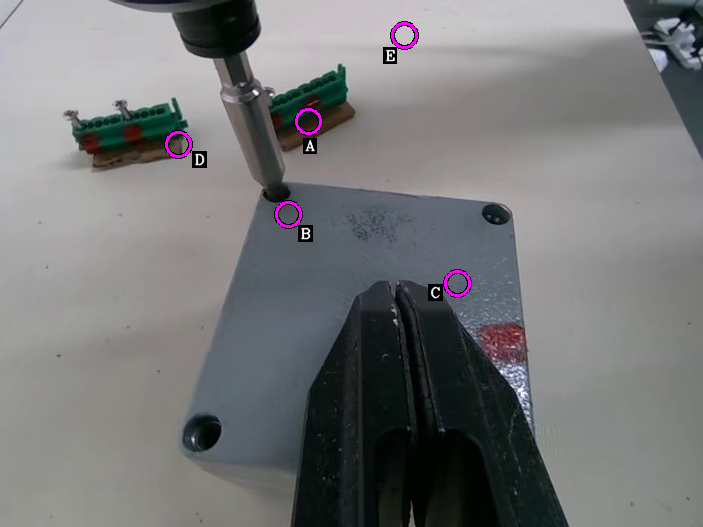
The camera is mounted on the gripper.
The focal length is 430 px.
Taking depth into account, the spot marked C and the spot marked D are 16.3 cm apart.
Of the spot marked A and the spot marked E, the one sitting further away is the spot marked E.
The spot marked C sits 10.9 cm from the camera.
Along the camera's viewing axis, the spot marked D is 21.0 cm out.
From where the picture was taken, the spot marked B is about 12.1 cm away.
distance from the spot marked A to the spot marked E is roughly 10.8 cm
